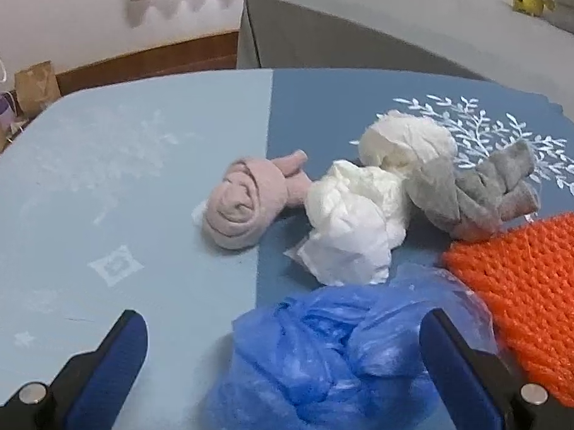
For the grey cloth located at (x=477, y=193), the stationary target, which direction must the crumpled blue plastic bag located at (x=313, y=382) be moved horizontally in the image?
right
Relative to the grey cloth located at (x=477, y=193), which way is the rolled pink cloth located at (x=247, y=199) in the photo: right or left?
left
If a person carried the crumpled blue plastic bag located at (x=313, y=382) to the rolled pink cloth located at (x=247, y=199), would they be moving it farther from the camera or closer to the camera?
farther
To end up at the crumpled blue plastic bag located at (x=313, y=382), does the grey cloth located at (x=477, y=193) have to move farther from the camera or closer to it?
closer
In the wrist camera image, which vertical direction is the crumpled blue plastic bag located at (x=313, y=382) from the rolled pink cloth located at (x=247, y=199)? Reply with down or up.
down
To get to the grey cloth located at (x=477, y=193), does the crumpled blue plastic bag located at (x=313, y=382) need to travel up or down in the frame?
up
